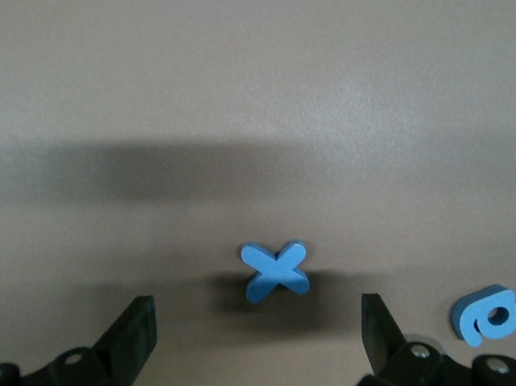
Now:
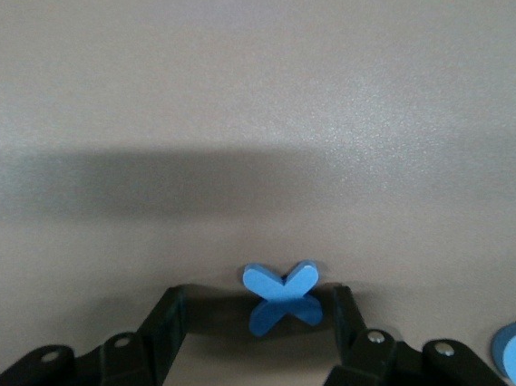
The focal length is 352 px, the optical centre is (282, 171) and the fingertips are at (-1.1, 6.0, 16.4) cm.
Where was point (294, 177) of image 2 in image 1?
[286, 168]
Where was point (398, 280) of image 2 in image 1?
[374, 257]
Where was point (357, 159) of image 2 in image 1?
[341, 154]
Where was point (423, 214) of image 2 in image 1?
[396, 201]
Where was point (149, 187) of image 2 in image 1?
[159, 175]
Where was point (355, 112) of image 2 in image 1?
[340, 113]
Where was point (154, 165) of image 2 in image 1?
[164, 156]
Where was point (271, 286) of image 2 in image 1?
[265, 261]
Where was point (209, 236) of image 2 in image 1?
[211, 218]
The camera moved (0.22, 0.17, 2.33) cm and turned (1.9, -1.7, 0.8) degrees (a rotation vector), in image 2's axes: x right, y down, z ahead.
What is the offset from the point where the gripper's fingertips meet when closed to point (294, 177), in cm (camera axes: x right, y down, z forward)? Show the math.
Same point in image 1: (286, 168)
Lens distortion: small
Corrected for the turn = (286, 168) rotated by (-1.9, 1.7, -0.8) degrees = (296, 180)
Shift in y = 180 - 177 = 3 px, too small to triangulate
Depth by eye: about 15.0 cm
Right of the camera = (x - centre x) * depth / focal length = (294 - 282) * 15.0 / 352 = 0.5 cm
Down from the camera = (y - centre y) * depth / focal length = (177 - 171) * 15.0 / 352 = 0.3 cm
Offset = (right, down, depth) - fingertips = (0.5, 0.3, 15.0) - (-1.1, 6.0, 16.4) = (1.6, -5.7, -1.4) cm
Would the fingertips close on that exact spot? no
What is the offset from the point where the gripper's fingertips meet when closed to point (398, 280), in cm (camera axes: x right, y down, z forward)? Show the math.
Same point in image 1: (374, 257)
Lens distortion: small
Corrected for the turn = (374, 257) rotated by (-1.9, 1.7, -0.8) degrees = (387, 269)
Shift in x = 387 - 398 = -11 px
Pixels from centre = 387 - 282 = 105 px
Depth = (focal length * move right - pixels from centre * move ahead) / shift = (352 * 0.22 - 105 * 2.33) / (-11) = (77.44 - 244.65) / (-11) = -167.21 / (-11) = 15.2 cm
Right of the camera = (x - centre x) * depth / focal length = (398 - 282) * 15.2 / 352 = 5.0 cm
Down from the camera = (y - centre y) * depth / focal length = (280 - 171) * 15.2 / 352 = 4.7 cm
Offset = (right, down, depth) - fingertips = (5.0, 4.7, 15.2) - (-1.1, 6.0, 16.4) = (6.1, -1.3, -1.2) cm
Would the fingertips close on that exact spot? no
